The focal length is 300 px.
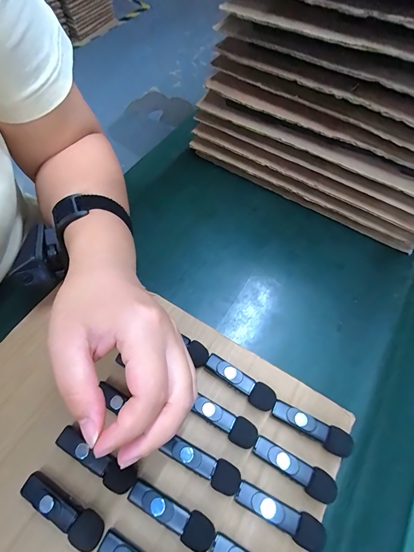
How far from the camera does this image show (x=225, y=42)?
295mm

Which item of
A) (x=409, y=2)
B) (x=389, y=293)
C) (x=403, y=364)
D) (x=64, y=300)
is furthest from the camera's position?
(x=389, y=293)

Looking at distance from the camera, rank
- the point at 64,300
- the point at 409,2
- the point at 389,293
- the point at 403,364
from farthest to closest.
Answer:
the point at 389,293
the point at 403,364
the point at 409,2
the point at 64,300

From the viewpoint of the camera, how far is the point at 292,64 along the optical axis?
276mm

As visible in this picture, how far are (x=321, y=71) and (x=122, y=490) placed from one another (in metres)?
0.38

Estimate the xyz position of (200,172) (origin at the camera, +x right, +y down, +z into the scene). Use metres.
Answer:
(-0.009, -0.138, 0.393)

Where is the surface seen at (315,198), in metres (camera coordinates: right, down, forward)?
(0.128, -0.092, 0.350)

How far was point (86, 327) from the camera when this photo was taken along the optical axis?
16.9cm

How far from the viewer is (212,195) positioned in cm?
37.2

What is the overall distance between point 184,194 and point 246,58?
15.8cm

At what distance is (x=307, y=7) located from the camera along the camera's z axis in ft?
0.80

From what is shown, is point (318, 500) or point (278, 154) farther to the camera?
point (278, 154)

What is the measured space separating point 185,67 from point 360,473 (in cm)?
216.0

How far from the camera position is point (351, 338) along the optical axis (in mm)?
292

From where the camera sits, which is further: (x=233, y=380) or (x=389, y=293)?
(x=389, y=293)

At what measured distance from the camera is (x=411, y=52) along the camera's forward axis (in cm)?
22.5

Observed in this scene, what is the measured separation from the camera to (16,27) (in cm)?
20.5

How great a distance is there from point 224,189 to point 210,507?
0.32 metres

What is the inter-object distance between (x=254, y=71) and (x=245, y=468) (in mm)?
364

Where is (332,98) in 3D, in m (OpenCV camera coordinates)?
(0.117, -0.165, 0.275)

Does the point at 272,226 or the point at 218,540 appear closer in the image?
the point at 218,540

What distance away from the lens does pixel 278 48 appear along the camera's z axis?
272 millimetres

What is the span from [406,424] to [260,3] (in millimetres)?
391
